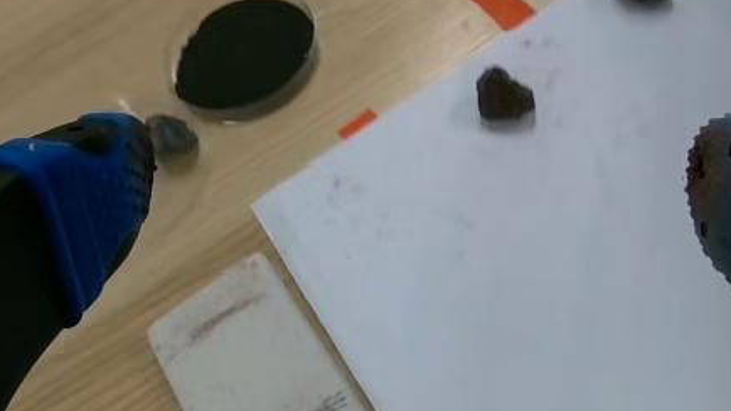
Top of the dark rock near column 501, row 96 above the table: 2.2cm
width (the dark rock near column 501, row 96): 2.3cm
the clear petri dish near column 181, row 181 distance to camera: 34.1cm
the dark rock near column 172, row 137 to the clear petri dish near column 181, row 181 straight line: 2.3cm
